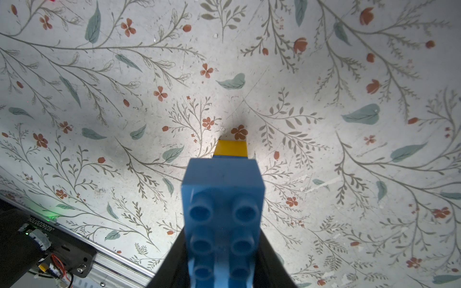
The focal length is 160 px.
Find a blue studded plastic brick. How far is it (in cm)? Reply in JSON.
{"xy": [213, 270], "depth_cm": 7.1}
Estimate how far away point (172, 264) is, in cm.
6.5
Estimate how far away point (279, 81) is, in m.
0.16
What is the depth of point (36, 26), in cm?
16.7
